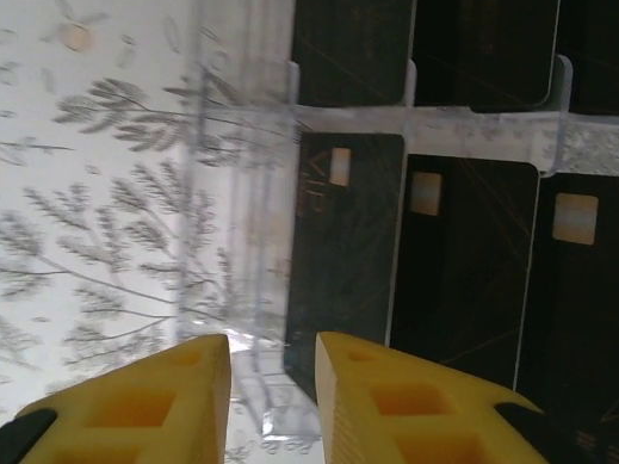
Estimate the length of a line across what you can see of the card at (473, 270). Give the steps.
True span: about 3.2 cm
Opposite edges: (399, 262), (526, 276)
Apparent span = sqrt((526 - 399)^2 + (276 - 262)^2) = 128 px
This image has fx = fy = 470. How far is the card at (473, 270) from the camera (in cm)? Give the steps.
Depth = focal length * true span / apparent span = 470 * 3.2 / 128 = 11.8 cm
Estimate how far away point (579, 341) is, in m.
0.10
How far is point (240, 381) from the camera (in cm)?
19.0
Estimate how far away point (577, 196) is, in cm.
10.3
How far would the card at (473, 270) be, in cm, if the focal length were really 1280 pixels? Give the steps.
Depth = focal length * true span / apparent span = 1280 * 3.2 / 128 = 32.0 cm
